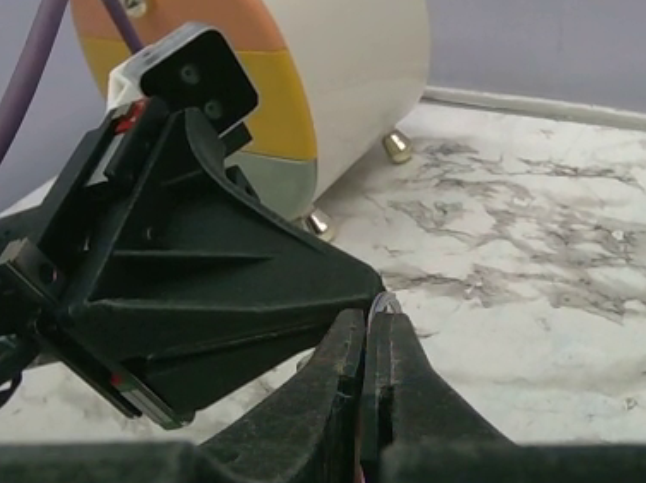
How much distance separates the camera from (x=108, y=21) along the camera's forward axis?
510 mm

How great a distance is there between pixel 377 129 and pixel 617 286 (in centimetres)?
22.5

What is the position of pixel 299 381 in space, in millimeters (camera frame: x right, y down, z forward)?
(-3, 21, 103)

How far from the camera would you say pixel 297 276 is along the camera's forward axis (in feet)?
0.621

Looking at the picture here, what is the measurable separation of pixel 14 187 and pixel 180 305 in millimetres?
674

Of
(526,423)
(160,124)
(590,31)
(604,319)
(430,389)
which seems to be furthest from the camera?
(590,31)

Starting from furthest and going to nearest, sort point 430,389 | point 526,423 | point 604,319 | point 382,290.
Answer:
point 604,319 > point 526,423 > point 382,290 > point 430,389

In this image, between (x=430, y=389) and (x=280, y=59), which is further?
(x=280, y=59)

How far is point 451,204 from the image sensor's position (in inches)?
21.82

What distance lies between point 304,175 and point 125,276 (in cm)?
29.3

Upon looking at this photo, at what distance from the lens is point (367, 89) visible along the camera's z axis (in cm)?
50.5

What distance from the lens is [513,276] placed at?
469 mm

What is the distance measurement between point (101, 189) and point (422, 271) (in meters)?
0.312

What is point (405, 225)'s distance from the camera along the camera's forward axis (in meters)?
0.549

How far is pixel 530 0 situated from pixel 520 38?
40 mm

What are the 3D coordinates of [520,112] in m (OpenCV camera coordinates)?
(0.195, -0.128, 0.649)

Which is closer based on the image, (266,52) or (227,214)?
(227,214)

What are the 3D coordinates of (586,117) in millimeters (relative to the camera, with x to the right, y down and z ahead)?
(248, -117, 610)

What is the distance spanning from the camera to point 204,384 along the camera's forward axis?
20.7 cm

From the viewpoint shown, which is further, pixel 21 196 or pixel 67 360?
pixel 21 196

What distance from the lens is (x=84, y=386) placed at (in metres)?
0.498

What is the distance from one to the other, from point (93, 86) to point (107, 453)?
861 mm

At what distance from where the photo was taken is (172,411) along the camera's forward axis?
217 mm
